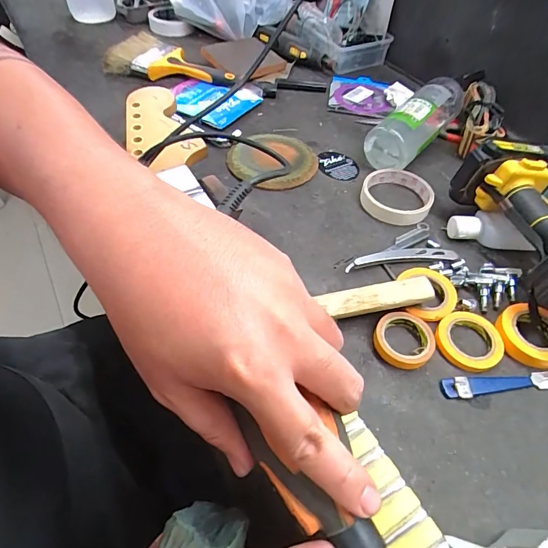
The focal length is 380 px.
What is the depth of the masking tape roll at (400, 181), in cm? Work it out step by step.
Opposite edges: (359, 197), (434, 197)
Actual size ≈ 9.2 cm
Size in pixels = 434 - 359 = 75 px
Distance from the camera = focal length × actual size / size in pixels = 380 × 9.2 / 75 = 46.6 cm
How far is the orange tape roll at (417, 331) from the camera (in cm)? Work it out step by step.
Opposite edges: (372, 340), (435, 340)
Actual size ≈ 5.7 cm
Size in pixels = 435 - 372 = 63 px
Distance from the camera = focal length × actual size / size in pixels = 380 × 5.7 / 63 = 34.4 cm
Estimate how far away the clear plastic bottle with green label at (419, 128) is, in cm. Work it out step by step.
Opposite edges: (370, 166), (456, 80)
Actual size ≈ 16.9 cm
Size in pixels = √((456 - 370)² + (166 - 80)²) = 122 px
Distance from the camera = focal length × actual size / size in pixels = 380 × 16.9 / 122 = 52.6 cm
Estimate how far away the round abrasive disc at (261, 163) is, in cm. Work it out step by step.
Opposite edges: (225, 161), (318, 161)
Actual size ≈ 12.5 cm
Size in pixels = 318 - 225 = 93 px
Distance from the camera = focal length × actual size / size in pixels = 380 × 12.5 / 93 = 51.1 cm
